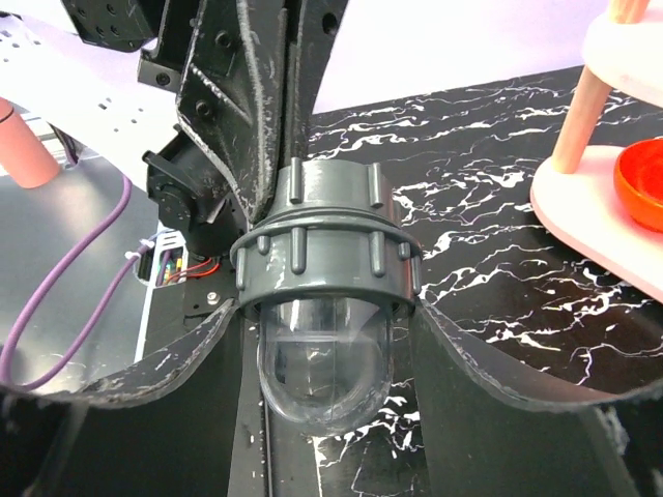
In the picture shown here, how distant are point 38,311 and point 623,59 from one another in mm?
629

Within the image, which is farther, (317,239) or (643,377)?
(643,377)

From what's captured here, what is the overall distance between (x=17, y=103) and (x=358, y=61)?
1.513 ft

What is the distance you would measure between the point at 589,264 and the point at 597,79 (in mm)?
184

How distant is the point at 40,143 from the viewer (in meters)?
0.618

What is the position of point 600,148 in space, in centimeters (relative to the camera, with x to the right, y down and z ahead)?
(32.6, -12.8, 49.4)

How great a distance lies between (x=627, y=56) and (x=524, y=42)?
399 mm

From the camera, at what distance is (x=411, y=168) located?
554 millimetres

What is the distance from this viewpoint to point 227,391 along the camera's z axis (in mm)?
83

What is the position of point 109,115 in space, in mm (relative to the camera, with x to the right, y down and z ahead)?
(-209, -127, 371)

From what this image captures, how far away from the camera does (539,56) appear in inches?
26.68

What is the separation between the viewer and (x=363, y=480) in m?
0.320

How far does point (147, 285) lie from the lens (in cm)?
47.4

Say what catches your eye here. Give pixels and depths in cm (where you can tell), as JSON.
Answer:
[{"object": "red bowl", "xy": [642, 186], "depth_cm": 40.5}, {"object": "grey-translucent fitting", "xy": [321, 362], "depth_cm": 11.8}, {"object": "ribbed grey ring", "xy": [326, 264]}]

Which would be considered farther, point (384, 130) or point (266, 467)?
point (384, 130)

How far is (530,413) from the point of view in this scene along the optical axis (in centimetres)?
4.4

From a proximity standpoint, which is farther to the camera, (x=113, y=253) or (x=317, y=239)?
(x=113, y=253)

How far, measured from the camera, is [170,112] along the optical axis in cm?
39.4
